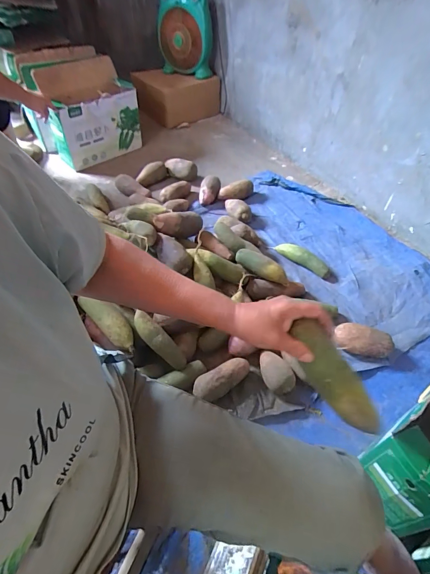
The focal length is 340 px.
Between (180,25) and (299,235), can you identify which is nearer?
(299,235)

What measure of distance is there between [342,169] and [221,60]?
2.320 ft

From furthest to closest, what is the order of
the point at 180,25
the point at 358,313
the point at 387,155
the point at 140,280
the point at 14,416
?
the point at 180,25
the point at 387,155
the point at 358,313
the point at 140,280
the point at 14,416

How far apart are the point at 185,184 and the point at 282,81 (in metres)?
0.595

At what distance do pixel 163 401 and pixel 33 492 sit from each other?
0.204m

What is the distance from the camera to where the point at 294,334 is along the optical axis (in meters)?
0.441

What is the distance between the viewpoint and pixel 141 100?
1587 mm

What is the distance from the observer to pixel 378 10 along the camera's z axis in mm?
1045

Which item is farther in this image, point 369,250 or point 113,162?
point 113,162

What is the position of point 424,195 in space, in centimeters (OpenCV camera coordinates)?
(69.4, -30.2, 113.4)

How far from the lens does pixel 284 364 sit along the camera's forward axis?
0.866 m

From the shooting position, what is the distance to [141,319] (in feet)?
2.670

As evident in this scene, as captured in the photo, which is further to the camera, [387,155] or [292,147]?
[292,147]

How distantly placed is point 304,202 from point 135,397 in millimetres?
1147

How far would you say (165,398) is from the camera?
44.9 cm

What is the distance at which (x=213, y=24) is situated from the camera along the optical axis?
1335 millimetres

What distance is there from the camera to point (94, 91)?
1243 mm

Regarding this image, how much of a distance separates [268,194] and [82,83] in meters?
0.798

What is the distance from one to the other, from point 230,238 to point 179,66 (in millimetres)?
1003

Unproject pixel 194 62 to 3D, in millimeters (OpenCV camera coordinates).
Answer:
(-91, -992, 1518)

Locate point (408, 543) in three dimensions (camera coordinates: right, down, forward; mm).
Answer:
(373, 494, 661)

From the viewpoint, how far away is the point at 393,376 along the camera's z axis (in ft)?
2.973

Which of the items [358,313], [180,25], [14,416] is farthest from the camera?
[180,25]
